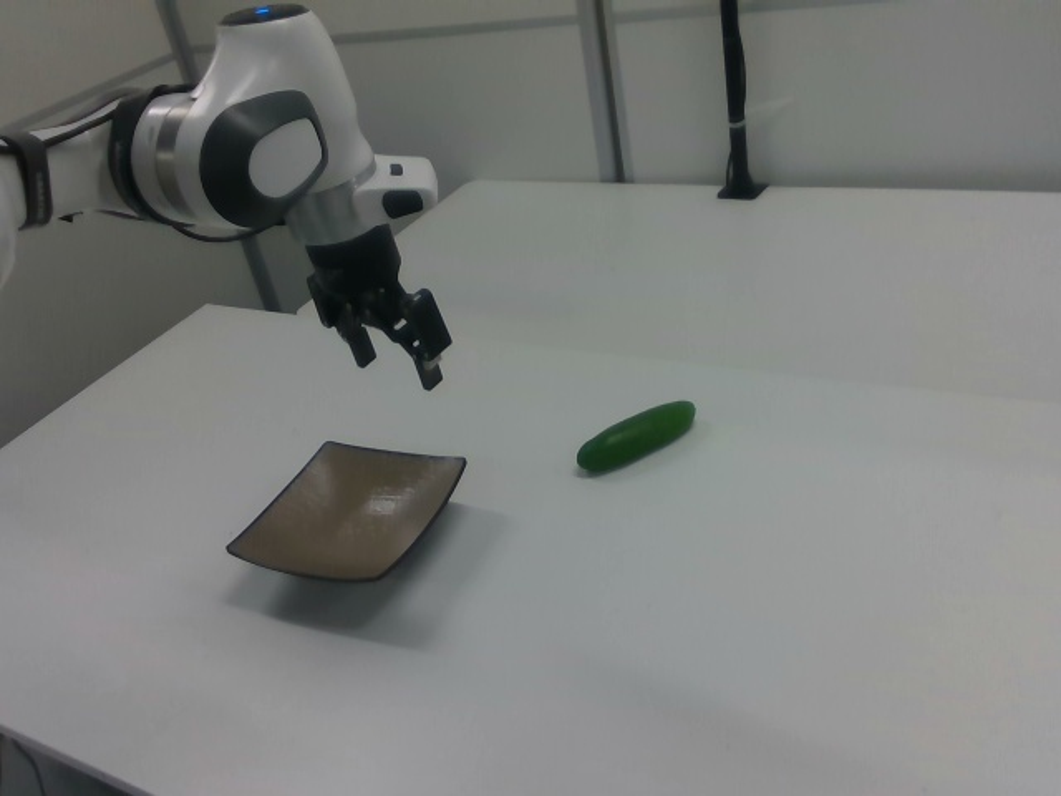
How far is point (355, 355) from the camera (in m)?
0.974
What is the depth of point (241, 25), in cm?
72.7
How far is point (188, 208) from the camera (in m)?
0.724
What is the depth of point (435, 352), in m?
0.885
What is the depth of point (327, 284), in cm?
86.6
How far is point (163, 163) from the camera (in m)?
0.711
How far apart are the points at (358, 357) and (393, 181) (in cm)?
21.7
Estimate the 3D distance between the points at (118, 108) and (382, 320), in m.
0.269
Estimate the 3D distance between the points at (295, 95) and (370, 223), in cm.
12.4
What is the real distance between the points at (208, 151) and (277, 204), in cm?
6.2
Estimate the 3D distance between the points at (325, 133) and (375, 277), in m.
0.136
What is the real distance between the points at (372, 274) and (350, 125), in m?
0.127
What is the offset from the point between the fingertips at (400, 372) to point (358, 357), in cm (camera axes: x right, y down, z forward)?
-4.2, -1.5, 1.3
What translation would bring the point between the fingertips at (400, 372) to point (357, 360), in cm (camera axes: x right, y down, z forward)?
-4.4, -1.2, 1.4
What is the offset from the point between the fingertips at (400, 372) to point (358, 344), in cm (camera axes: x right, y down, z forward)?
-4.1, -2.7, 0.9
